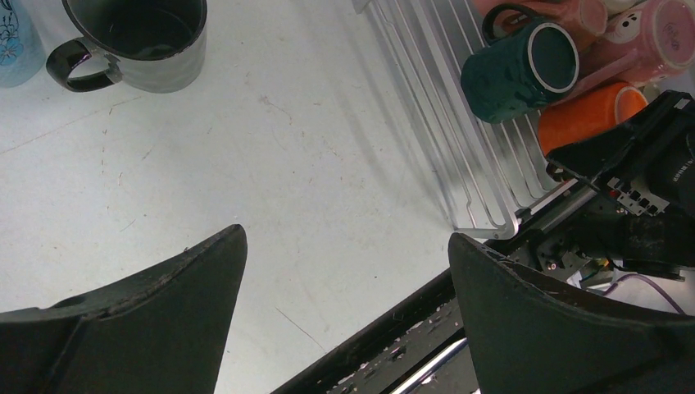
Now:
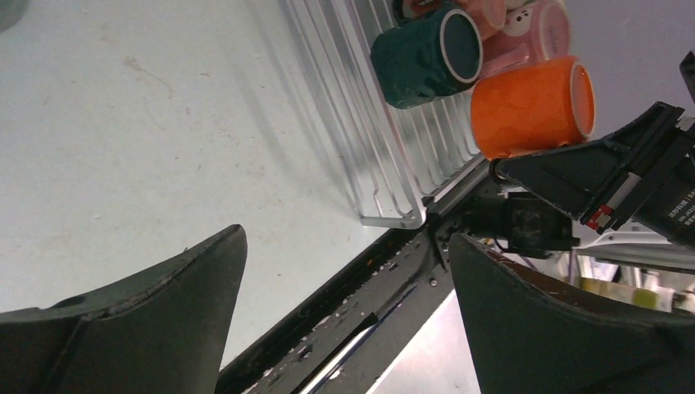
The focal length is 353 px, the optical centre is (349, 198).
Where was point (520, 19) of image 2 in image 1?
[626, 24]
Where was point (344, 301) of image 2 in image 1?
[438, 309]
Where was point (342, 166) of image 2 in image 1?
[435, 179]
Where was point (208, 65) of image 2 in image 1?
[319, 96]
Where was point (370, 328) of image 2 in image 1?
[463, 340]
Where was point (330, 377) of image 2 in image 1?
[422, 382]
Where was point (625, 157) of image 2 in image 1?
moved
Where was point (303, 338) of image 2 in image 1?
[397, 339]
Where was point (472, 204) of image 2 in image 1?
[580, 221]
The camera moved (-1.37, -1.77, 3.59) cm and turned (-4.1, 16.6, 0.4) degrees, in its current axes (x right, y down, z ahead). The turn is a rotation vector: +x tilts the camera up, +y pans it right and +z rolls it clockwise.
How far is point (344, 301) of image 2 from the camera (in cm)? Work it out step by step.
Match in image 1: (438, 309)
Lens distortion: small
Corrected for the turn = (438, 309) rotated by (4.1, -16.6, -0.4) degrees = (334, 279)
Parallax in y = 279 − 301 = -22 px
Pixels from centre = 279 − 198 = 81 px
Depth = (focal length × move down − pixels from centre × move ahead) ÷ parallax = (353 × (-1.77) − 81 × 3.59) ÷ (-22) = (-624.81 − 290.79) ÷ (-22) = -915.6 ÷ (-22) = 41.6 cm
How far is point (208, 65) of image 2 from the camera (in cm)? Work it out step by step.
Match in image 1: (319, 96)
Lens distortion: small
Corrected for the turn = (319, 96) rotated by (4.1, -16.6, -0.4) degrees = (207, 60)
Parallax in y = 60 − 65 = -5 px, too small to triangulate
Depth ≈ 31.4 cm
